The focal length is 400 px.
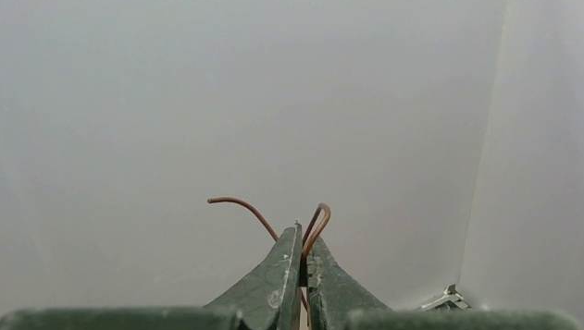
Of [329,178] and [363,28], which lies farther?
[329,178]

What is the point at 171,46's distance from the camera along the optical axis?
0.534 meters

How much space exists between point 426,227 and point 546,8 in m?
0.467

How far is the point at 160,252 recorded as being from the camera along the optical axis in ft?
2.006

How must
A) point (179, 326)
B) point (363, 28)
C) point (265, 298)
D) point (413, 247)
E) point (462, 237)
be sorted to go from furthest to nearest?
1. point (462, 237)
2. point (413, 247)
3. point (363, 28)
4. point (265, 298)
5. point (179, 326)

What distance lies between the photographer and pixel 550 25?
0.665 metres

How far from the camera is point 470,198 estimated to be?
35.33 inches

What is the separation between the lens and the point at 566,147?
2.210 feet

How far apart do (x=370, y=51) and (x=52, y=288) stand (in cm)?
59.3

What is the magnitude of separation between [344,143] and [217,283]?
1.058 ft

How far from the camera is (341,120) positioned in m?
0.678

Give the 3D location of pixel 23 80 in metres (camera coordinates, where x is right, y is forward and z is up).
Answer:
(-0.309, 0.479, 0.096)

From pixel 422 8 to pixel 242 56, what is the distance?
1.059ft

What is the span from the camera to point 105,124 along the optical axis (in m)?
0.527

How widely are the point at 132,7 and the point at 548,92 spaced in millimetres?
673

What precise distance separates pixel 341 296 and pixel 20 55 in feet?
1.715

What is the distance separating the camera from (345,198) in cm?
73.8

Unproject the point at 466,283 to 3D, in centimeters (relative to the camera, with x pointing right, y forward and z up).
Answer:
(43.8, 96.1, -29.6)

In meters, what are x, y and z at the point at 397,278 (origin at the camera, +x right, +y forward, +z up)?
(0.239, 0.878, -0.257)

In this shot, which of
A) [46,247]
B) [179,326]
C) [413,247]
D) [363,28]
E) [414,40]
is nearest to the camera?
[179,326]

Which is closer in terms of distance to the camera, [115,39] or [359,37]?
[115,39]

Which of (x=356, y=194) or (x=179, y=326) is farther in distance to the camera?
(x=356, y=194)

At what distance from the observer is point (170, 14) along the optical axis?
0.522 meters
